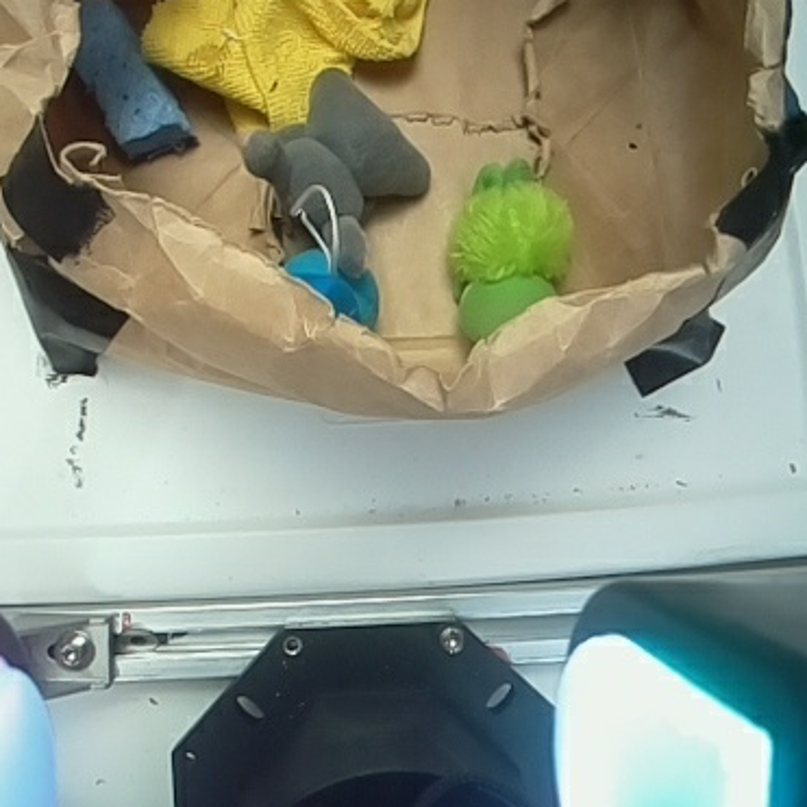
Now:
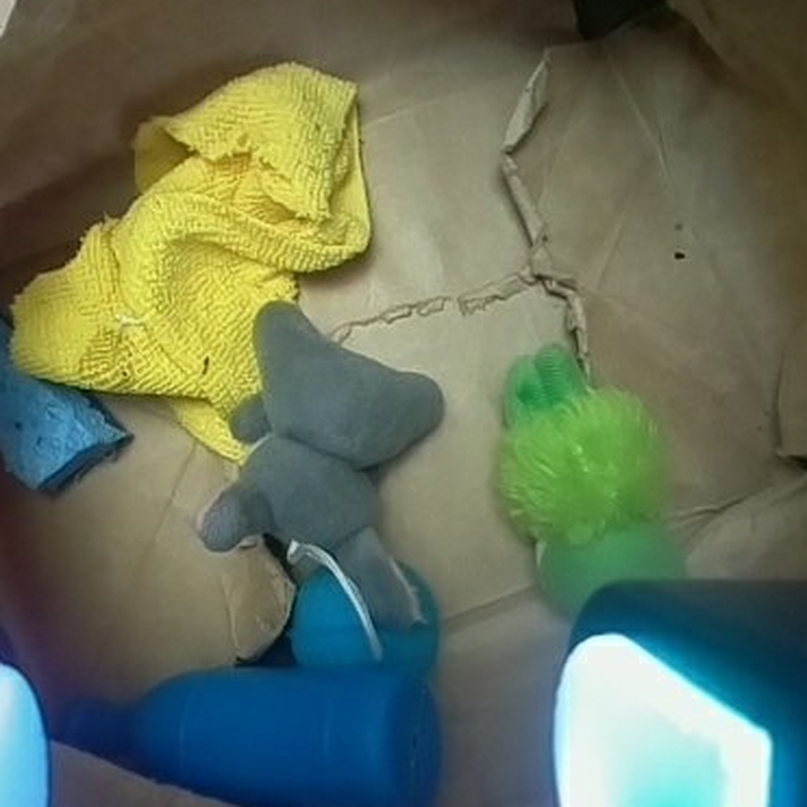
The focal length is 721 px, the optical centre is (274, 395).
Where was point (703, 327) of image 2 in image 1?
[634, 198]
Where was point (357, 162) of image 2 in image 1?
[423, 6]
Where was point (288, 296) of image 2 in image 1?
[344, 71]
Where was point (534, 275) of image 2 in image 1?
[522, 118]
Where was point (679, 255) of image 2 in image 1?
[633, 146]
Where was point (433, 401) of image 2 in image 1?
[423, 168]
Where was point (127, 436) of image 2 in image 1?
[195, 139]
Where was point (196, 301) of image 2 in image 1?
[281, 48]
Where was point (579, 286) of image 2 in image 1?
[552, 137]
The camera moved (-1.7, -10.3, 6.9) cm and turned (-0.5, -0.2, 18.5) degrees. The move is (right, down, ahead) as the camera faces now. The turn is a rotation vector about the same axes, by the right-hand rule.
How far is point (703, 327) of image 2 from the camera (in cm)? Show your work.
Match in image 1: (634, 198)
Lens distortion: too large to triangulate
Depth by eye ~ 21.1 cm
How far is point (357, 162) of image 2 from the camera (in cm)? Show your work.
Match in image 1: (423, 6)
Lens distortion: too large to triangulate
Depth by eye ~ 21.8 cm
